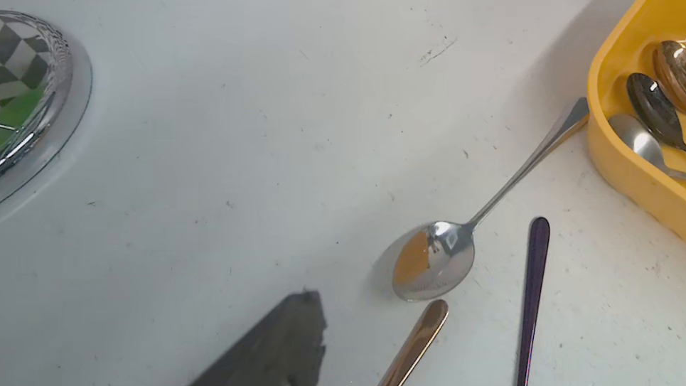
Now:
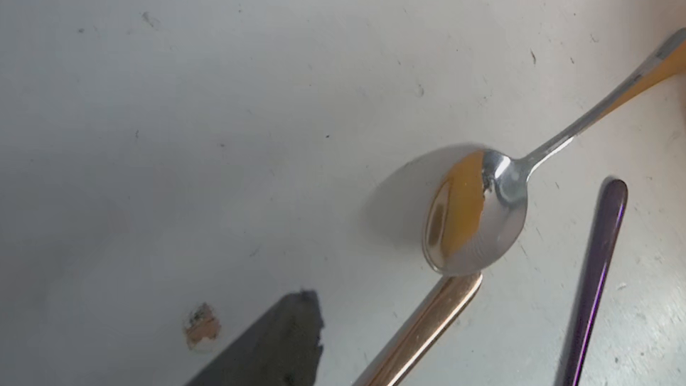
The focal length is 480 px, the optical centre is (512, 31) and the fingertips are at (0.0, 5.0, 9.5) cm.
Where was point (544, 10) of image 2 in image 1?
[470, 120]
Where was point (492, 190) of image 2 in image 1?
[436, 246]
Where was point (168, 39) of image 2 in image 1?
[240, 212]
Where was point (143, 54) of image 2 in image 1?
[228, 224]
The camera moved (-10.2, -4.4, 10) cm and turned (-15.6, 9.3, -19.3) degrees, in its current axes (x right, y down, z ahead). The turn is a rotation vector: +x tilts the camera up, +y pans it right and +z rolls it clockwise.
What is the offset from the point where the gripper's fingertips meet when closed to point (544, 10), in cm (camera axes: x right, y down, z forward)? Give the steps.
Same point in image 1: (470, 120)
Lens distortion: small
With the camera's turn undone = (470, 120) rotated by (15.6, -9.3, 19.3) degrees = (386, -42)
Disparity in x = 386 - 544 = -158 px
Pixels from centre = 386 - 512 = -126 px
Depth = (focal length * move right - pixels from centre * move ahead) / disparity = (480 * (-10.2) - (-126) * 10) / (-158) = (-4896 - (-1260)) / (-158) = -3636 / (-158) = 23.0 cm
Right of the camera = (x - centre x) * depth / focal length = (544 - 512) * 23.0 / 480 = 1.5 cm
Down from the camera = (y - centre y) * depth / focal length = (10 - 31) * 23.0 / 480 = -1.0 cm
Offset = (right, down, depth) - fingertips = (1.5, -1.0, 23.0) - (0.0, 5.0, 9.5) = (1.5, -6.0, 13.5) cm
Between the fingers? no
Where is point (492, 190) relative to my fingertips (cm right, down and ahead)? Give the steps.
Same point in image 1: (436, 246)
Lens distortion: small
With the camera's turn undone = (436, 246) rotated by (15.6, -9.3, 19.3) degrees = (318, 63)
Disparity in x = 318 - 492 = -174 px
Pixels from centre = 318 - 512 = -194 px
Depth = (focal length * move right - pixels from centre * move ahead) / disparity = (480 * (-10.2) - (-194) * 10) / (-174) = (-4896 - (-1940)) / (-174) = -2956 / (-174) = 17.0 cm
Right of the camera ~ -0.8 cm
Down from the camera ~ 5.3 cm
Offset = (right, down, depth) - fingertips = (-0.8, 5.3, 17.0) - (0.0, 5.0, 9.5) = (-0.8, 0.3, 7.5) cm
Between the fingers? no
